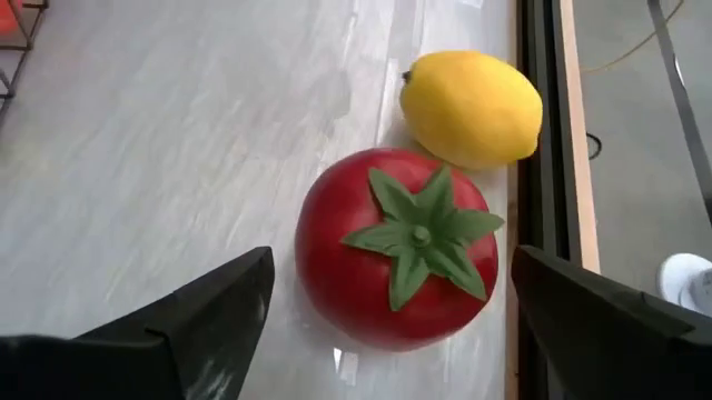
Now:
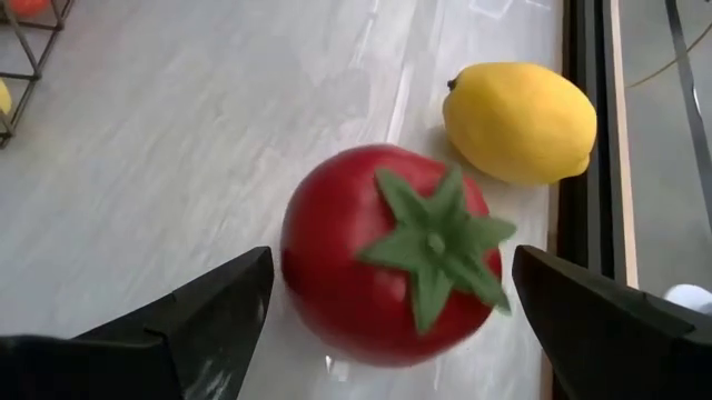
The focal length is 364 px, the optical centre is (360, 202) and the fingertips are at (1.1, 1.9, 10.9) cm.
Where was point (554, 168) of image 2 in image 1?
[505, 154]
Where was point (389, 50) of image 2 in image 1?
[370, 48]
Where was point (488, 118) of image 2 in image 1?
[440, 107]
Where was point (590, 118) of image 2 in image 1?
[535, 103]
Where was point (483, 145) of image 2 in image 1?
[436, 132]
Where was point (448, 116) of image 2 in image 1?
[405, 107]
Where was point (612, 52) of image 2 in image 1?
[562, 44]
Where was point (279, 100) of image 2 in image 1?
[261, 102]
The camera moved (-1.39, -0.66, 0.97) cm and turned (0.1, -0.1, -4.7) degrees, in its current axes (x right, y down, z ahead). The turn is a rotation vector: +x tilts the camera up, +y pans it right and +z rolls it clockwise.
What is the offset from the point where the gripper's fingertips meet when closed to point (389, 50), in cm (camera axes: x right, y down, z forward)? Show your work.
Match in image 1: (370, 48)
Lens distortion: small
Corrected for the turn = (370, 48) rotated by (-0.1, 0.1, 4.7) degrees = (383, 50)
Shift in x = 383 - 389 = -6 px, too small to triangulate
Depth ≈ 20.7 cm
Right of the camera = (x - centre x) × depth / focal length = (389 - 360) × 20.7 / 364 = 1.6 cm
Down from the camera = (y - centre y) × depth / focal length = (50 - 202) × 20.7 / 364 = -8.6 cm
Offset = (right, down, depth) - fingertips = (1.6, -8.6, 20.7) - (1.1, 1.9, 10.9) = (0.5, -10.5, 9.8) cm
Is that point where the fingertips would close? no
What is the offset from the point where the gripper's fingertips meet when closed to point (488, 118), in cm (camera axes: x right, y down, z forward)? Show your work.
Match in image 1: (440, 107)
Lens distortion: small
Corrected for the turn = (440, 107) rotated by (-0.1, 0.1, 4.7) degrees = (448, 115)
Shift in x = 448 - 488 = -40 px
Pixels from centre = 448 - 360 = 88 px
Depth = (focal length × move right - pixels from centre × move ahead) / shift = (364 × (-1.39) - 88 × 0.97) / (-40) = (-505.96 - 85.36) / (-40) = -591.32 / (-40) = 14.8 cm
Right of the camera = (x - centre x) × depth / focal length = (488 - 360) × 14.8 / 364 = 5.2 cm
Down from the camera = (y - centre y) × depth / focal length = (118 - 202) × 14.8 / 364 = -3.4 cm
Offset = (right, down, depth) - fingertips = (5.2, -3.4, 14.8) - (1.1, 1.9, 10.9) = (4.1, -5.3, 3.9) cm
Is that point where the fingertips would close? no
